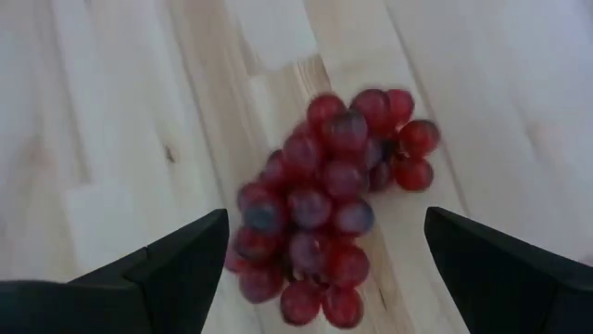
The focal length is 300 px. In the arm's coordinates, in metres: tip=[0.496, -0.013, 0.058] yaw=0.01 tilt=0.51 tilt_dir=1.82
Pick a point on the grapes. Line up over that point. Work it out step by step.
Grapes: at (329, 218)
Spot straight below the gripper: (328, 221)
Error right in the picture ≈ 0.001 m
Error up in the picture ≈ 0.001 m
Picture right, in the arm's axes = (cos(yaw), sin(yaw)) = (cos(0.01), sin(0.01)) = (1.000, 0.010)
Picture up, in the arm's axes = (-sin(yaw), cos(yaw)) = (-0.010, 1.000)
Move = error right * picture right + error up * picture up = 0.001 * (1.000, 0.010) + 0.001 * (-0.010, 1.000) = (0.001, 0.001) m
New position = tip + move = (0.496, -0.013) + (0.001, 0.001) = (0.497, -0.012) m
Distance to move = sqrt(0.001^2 + 0.001^2) = 0.001 m
Lined up already (within 0.02 m)? 0.001 < 0.02, so yes
